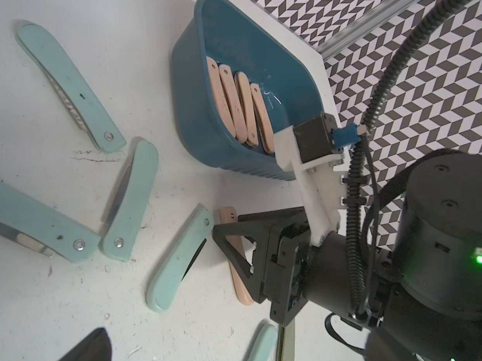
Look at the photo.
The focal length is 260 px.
- Does the robot need to move its hand up or down, as its camera sees things, to point at the blue storage box located at 224,36?
Options: up | down
- up
- How far do I shift left or right to line up with the blue storage box located at 224,36?
- left 3 mm
- how much further forward from the gripper tips to the blue storage box located at 224,36
Options: 175 mm | 289 mm
- 289 mm
